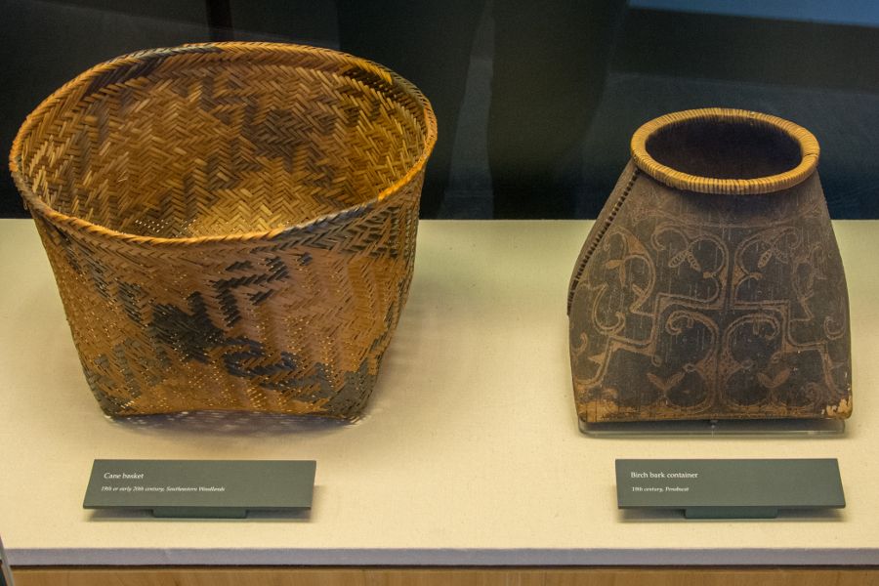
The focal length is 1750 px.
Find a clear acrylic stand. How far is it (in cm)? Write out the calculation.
Pixel: (717, 427)
Endpoints: (580, 429), (844, 427)
Span in the image = √((844 − 580)² + (429 − 427)²) = 264 px
True span ≈ 22.8 cm
Distance from the camera = focal length × true span ÷ span in the image = 1750 × 22.8 ÷ 264 = 151.1 cm
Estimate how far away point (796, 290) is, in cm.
143.4
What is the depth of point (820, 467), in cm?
144.6
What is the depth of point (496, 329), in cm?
163.9
